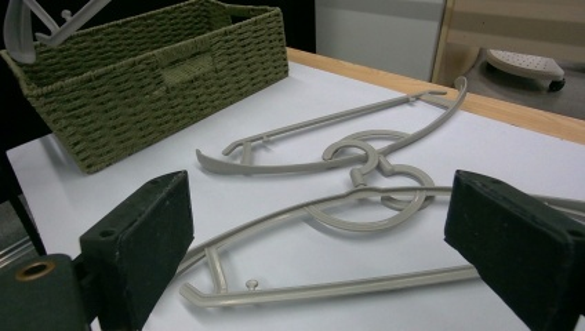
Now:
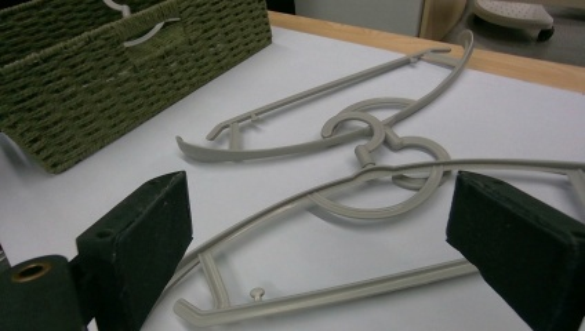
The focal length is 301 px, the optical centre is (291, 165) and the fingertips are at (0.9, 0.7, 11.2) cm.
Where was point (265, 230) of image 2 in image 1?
[265, 234]
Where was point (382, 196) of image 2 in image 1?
[370, 213]
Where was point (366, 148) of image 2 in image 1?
[360, 171]
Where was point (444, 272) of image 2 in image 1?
[430, 278]
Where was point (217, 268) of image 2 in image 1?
[220, 261]
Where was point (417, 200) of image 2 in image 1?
[400, 218]
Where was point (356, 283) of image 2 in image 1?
[339, 283]
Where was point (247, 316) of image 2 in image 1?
[241, 301]
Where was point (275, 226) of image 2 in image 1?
[273, 232]
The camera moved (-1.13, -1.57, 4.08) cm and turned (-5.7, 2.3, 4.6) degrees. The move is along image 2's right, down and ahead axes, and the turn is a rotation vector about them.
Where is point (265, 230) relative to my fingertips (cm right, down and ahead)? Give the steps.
Match in image 1: (265, 234)
Lens distortion: small
Without the rotation = (265, 234) rotated by (5.7, -2.3, -4.6) degrees = (258, 206)
Shift in y = 206 - 230 = -24 px
Pixels from centre = 206 - 165 = 41 px
Depth = (focal length * move down - pixels from centre * move ahead) / shift = (301 * (-1.57) - 41 * 4.08) / (-24) = (-472.57 - 167.28) / (-24) = -639.85 / (-24) = 26.7 cm
Right of the camera = (x - centre x) * depth / focal length = (265 - 291) * 26.7 / 301 = -2.3 cm
Down from the camera = (y - centre y) * depth / focal length = (230 - 165) * 26.7 / 301 = 5.8 cm
From the fingertips = (right, down, depth) - fingertips = (-2.3, 5.8, 26.7) - (0.9, 0.7, 11.2) = (-3.2, 5.1, 15.5) cm
If I closed now, would that point be between the fingertips? no
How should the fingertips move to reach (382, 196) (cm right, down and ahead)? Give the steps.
Match in image 1: (370, 213)
Lens distortion: small
Without the rotation = (370, 213) rotated by (5.7, -2.3, -4.6) degrees = (359, 177)
Shift in x = 359 - 382 = -23 px
Pixels from centre = 359 - 291 = 68 px
Depth = (focal length * move right - pixels from centre * move ahead) / shift = (301 * (-1.13) - 68 * 4.08) / (-23) = (-340.13 - 277.44) / (-23) = -617.57 / (-23) = 26.9 cm
Right of the camera = (x - centre x) * depth / focal length = (382 - 291) * 26.9 / 301 = 8.1 cm
Down from the camera = (y - centre y) * depth / focal length = (196 - 165) * 26.9 / 301 = 2.8 cm
From the fingertips = (right, down, depth) - fingertips = (8.1, 2.8, 26.9) - (0.9, 0.7, 11.2) = (7.2, 2.1, 15.7) cm
If I closed now, would that point be between the fingertips? no
